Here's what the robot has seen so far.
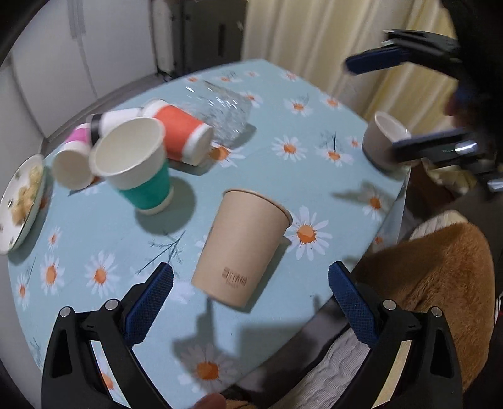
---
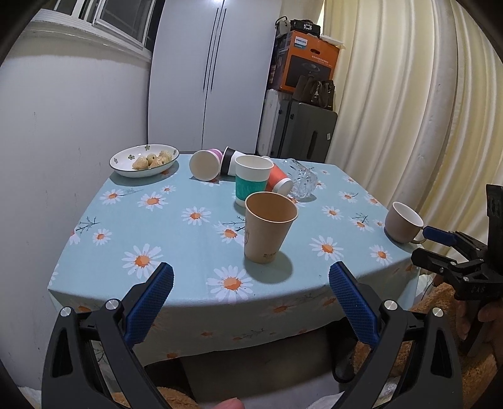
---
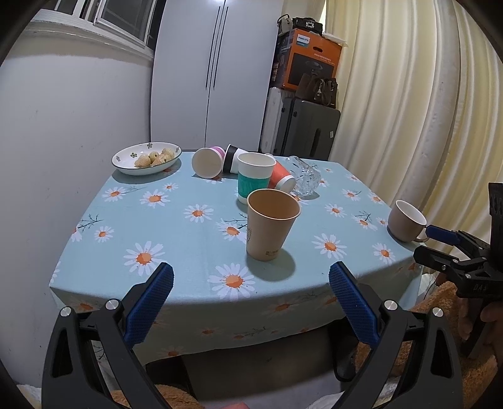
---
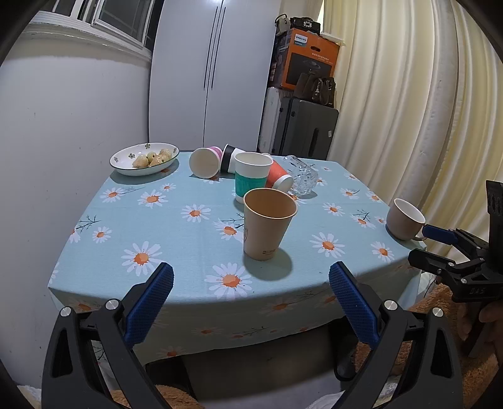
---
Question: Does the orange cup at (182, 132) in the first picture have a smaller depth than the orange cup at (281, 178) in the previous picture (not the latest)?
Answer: yep

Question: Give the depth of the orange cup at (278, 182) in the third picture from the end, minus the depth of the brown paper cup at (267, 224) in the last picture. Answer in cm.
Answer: 18.0 cm

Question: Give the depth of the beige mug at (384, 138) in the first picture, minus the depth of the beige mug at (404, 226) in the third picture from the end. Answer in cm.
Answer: -9.9 cm

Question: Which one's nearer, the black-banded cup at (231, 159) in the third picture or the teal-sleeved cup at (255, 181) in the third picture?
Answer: the teal-sleeved cup

